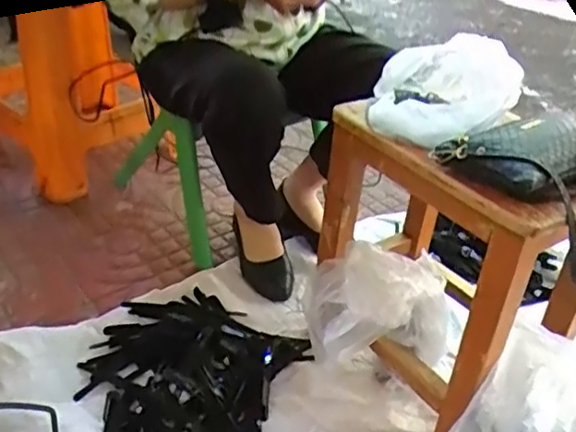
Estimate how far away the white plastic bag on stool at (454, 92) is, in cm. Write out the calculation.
Edges: (367, 122), (521, 65)
Actual span parallel to the image plane ≈ 20.7 cm
Apparent span = √((521 − 367)² + (122 − 65)²) = 164 px
Focal length ≈ 620 px
Depth = focal length × actual span ÷ apparent span = 620 × 20.7 ÷ 164 = 78.3 cm
